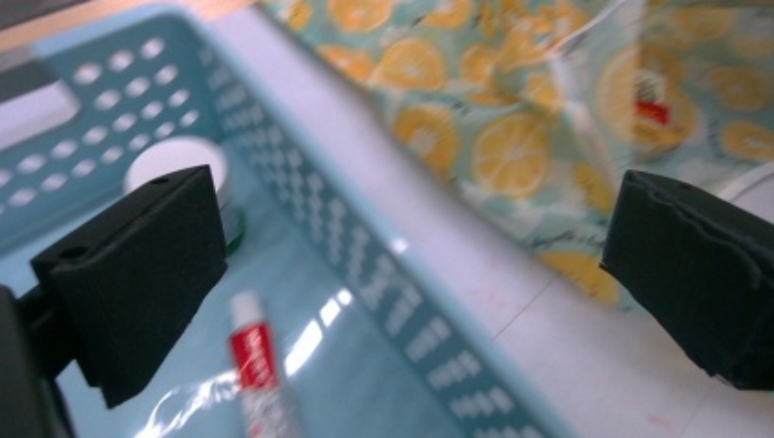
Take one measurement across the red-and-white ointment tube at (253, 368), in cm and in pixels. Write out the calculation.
Actual span ≈ 1.6 cm
Edge pixels: (237, 372), (275, 363)
Apparent span = √((275 − 237)² + (372 − 363)²) = 39 px
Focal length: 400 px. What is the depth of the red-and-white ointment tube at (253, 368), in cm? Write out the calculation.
Depth = focal length × actual span ÷ apparent span = 400 × 1.6 ÷ 39 = 16.4 cm
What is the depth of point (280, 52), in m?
0.290
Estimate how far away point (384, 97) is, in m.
0.246
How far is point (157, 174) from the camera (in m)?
0.171
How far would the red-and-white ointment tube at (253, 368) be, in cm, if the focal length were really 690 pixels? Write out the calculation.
Depth = focal length × actual span ÷ apparent span = 690 × 1.6 ÷ 39 = 28.3 cm
